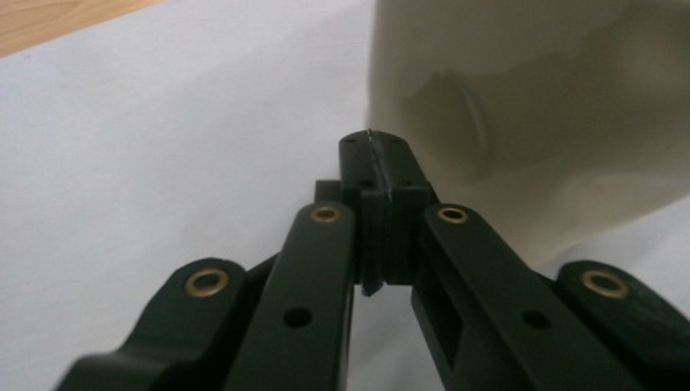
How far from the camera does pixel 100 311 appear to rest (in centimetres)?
12.5

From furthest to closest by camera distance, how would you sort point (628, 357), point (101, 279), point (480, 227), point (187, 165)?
point (187, 165)
point (101, 279)
point (480, 227)
point (628, 357)

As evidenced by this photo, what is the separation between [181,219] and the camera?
14.0cm

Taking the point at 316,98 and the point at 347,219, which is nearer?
the point at 347,219

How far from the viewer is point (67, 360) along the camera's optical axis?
118 mm

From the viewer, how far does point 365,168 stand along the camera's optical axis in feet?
0.330

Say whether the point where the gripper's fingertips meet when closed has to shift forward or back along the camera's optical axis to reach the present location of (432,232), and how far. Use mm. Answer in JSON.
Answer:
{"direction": "back", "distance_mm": 31}

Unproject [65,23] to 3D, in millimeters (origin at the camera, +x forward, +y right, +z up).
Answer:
(223, -177, 109)

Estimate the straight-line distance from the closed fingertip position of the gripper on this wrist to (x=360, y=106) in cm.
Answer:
6.8

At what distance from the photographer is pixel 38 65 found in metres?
0.174

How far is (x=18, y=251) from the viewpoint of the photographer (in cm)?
13.3

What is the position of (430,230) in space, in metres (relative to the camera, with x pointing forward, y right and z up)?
(0.078, 0.019, -0.008)

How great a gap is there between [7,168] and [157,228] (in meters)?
0.074

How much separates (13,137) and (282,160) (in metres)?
0.120

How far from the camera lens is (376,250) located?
9.3cm

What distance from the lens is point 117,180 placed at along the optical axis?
0.484 ft

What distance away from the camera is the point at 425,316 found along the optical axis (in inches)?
3.33

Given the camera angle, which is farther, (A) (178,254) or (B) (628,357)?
(A) (178,254)

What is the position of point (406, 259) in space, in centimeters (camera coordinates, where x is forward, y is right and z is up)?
(9.2, 1.6, -1.7)

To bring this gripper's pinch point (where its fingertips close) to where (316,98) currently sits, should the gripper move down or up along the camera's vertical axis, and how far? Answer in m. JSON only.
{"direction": "up", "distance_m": 0.041}

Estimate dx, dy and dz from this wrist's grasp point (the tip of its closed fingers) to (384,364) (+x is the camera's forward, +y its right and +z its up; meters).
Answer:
(0.011, 0.009, -0.061)

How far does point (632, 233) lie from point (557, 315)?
0.376ft

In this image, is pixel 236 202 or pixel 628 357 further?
pixel 236 202

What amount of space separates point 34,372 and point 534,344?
15.0cm

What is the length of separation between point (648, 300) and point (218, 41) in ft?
0.645

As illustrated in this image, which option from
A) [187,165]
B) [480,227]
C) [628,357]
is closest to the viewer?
[628,357]

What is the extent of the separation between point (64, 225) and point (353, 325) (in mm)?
120
